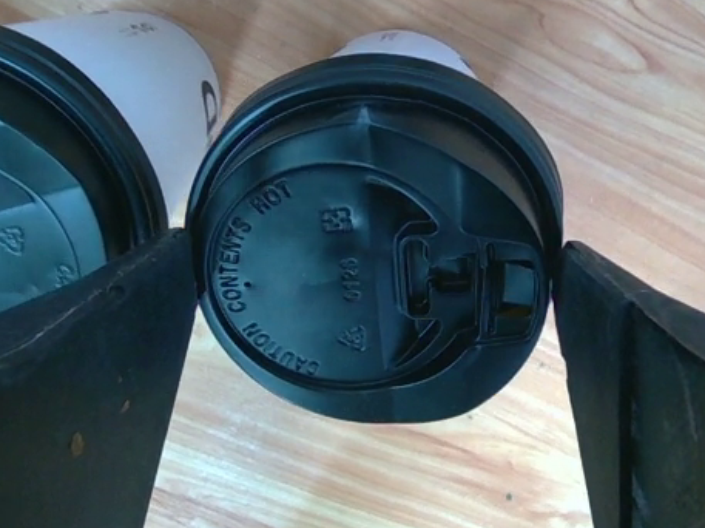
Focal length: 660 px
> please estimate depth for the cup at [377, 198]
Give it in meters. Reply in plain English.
Along the camera's viewing axis, the cup at [377, 198] is 0.130 m out.
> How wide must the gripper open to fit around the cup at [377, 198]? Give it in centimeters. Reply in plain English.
The width of the cup at [377, 198] is 8.2 cm.
